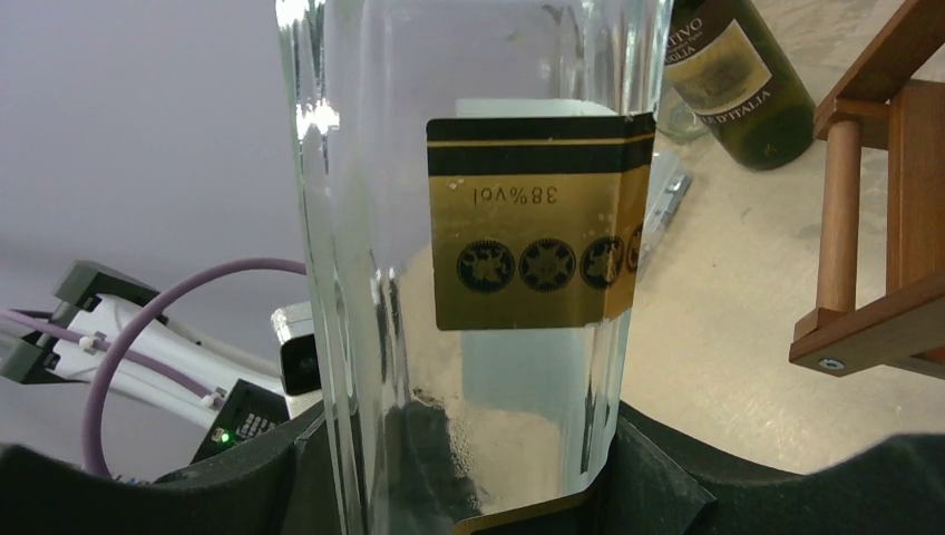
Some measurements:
Figure out whether the bottle @ column 730, row 71 lies left or right of the hand. Right.
Q: lateral offset of the label @ column 539, row 178 from the end effector's fingertips. Right: 1.0 cm.
Determine the axial distance between the fingertips and the bottle @ column 730, row 71. 27.5 cm.
